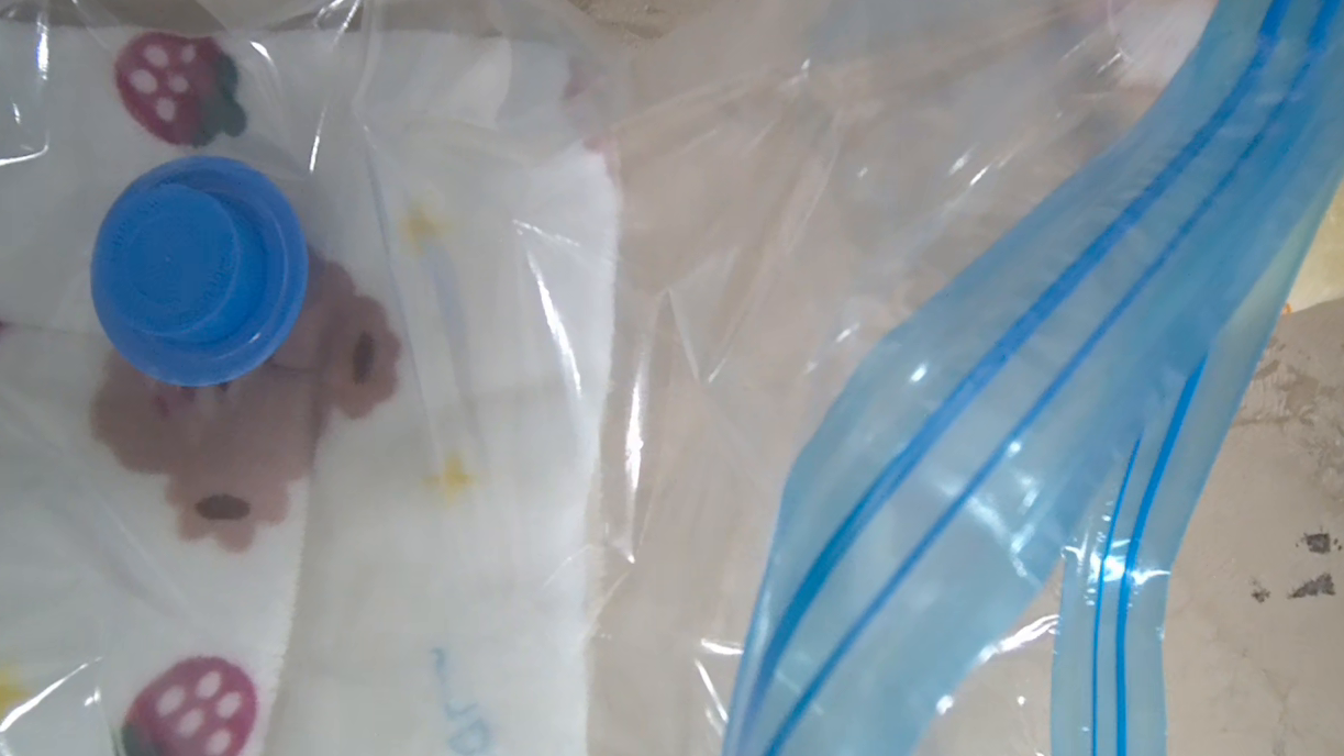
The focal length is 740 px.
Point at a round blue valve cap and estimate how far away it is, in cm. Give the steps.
Pixel: (201, 248)
Opposite edges: (163, 165), (234, 378)
Size in the image = √((234 - 163)² + (378 - 165)²) = 225 px
Physical size ≈ 6.1 cm
Distance from the camera = focal length × physical size / size in the image = 740 × 6.1 / 225 = 20.1 cm
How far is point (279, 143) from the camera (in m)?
0.226
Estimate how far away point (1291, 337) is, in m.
0.309
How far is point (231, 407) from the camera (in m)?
0.214
